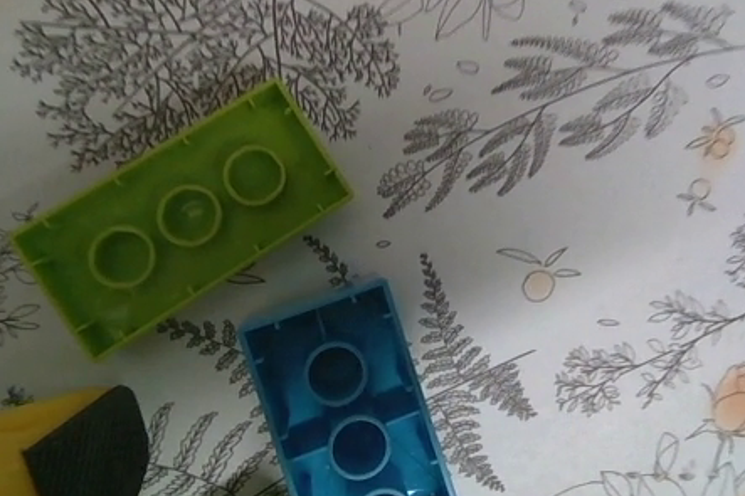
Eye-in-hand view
**Question:** Which side of the frame, right or left, would you cut away to lose the upturned lime brick at pixel x=177, y=217 while keeping the upturned blue brick at pixel x=354, y=436?
**Answer:** left

**Question:** To stack the upturned lime brick at pixel x=177, y=217 on top of the upturned blue brick at pixel x=354, y=436, which way across the picture must the upturned lime brick at pixel x=177, y=217 be moved, left or right?
**Answer:** right

**Question:** If the photo were flipped upside down, which of the upturned lime brick at pixel x=177, y=217 or the upturned blue brick at pixel x=354, y=436 would end up nearer the bottom edge?
**Answer:** the upturned lime brick

